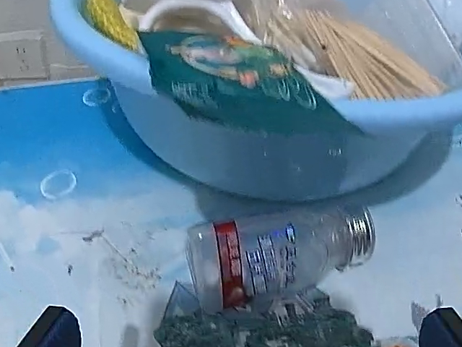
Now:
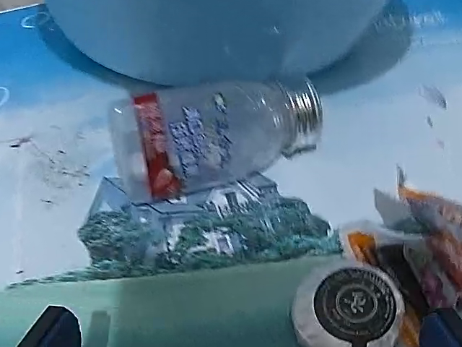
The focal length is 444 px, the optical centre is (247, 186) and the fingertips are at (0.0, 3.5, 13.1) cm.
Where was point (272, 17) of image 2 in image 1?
[337, 143]
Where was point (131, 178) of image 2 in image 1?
[204, 288]
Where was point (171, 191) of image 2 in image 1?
[240, 304]
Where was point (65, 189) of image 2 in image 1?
[139, 290]
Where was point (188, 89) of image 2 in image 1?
[261, 216]
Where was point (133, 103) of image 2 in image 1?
[214, 229]
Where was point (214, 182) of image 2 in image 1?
[277, 296]
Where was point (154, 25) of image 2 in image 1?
[231, 149]
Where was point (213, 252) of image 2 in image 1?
out of view
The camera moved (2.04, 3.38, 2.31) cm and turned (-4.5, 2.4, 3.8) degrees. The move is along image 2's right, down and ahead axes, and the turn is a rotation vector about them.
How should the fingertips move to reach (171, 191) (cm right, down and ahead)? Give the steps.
Match in image 1: (240, 304)
Lens distortion: small
Corrected for the turn = (240, 304) rotated by (4.5, -2.4, -3.8) degrees = (228, 268)
Disparity in y = 268 - 191 = 77 px
Pixels from centre = 268 - 186 = 82 px
Depth = (focal length * move down - pixels from centre * move ahead) / disparity = (444 * 3.38 - 82 * 2.31) / 77 = (1500.72 - 189.42) / 77 = 1311.3 / 77 = 17.0 cm
Right of the camera = (x - centre x) * depth / focal length = (171 - 247) * 17.0 / 444 = -2.9 cm
Down from the camera = (y - centre y) * depth / focal length = (191 - 186) * 17.0 / 444 = 0.2 cm
Offset = (right, down, depth) - fingertips = (-2.9, 0.2, 17.0) - (0.0, 3.5, 13.1) = (-2.9, -3.3, 3.9) cm
Between the fingers? no
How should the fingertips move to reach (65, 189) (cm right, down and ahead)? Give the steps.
Match in image 1: (139, 290)
Lens distortion: noticeable, but triangulation still works here
Corrected for the turn = (139, 290) rotated by (4.5, -2.4, -3.8) degrees = (127, 262)
Disparity in y = 262 - 189 = 73 px
Pixels from centre = 262 - 186 = 76 px
Depth = (focal length * move down - pixels from centre * move ahead) / disparity = (444 * 3.38 - 76 * 2.31) / 73 = (1500.72 - 175.56) / 73 = 1325.16 / 73 = 18.2 cm
Right of the camera ≈ -7.9 cm
Down from the camera ≈ 0.1 cm
Offset = (right, down, depth) - fingertips = (-7.9, 0.1, 18.2) - (0.0, 3.5, 13.1) = (-7.9, -3.4, 5.1) cm
Between the fingers? no
